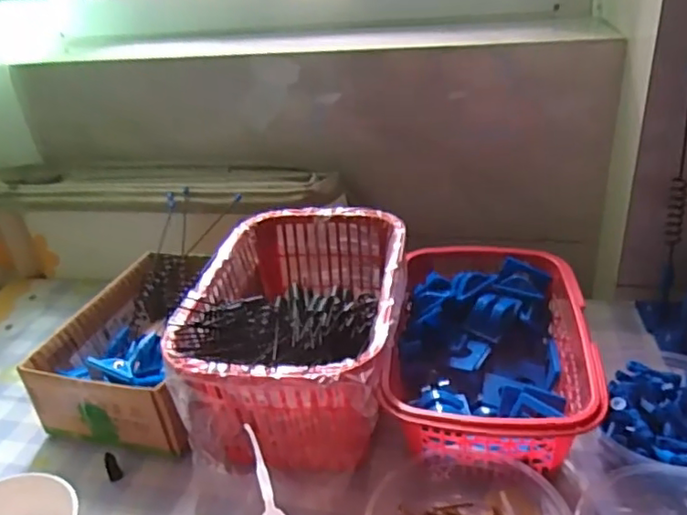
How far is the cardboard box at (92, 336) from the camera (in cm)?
53.0
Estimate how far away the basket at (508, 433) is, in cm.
47.4
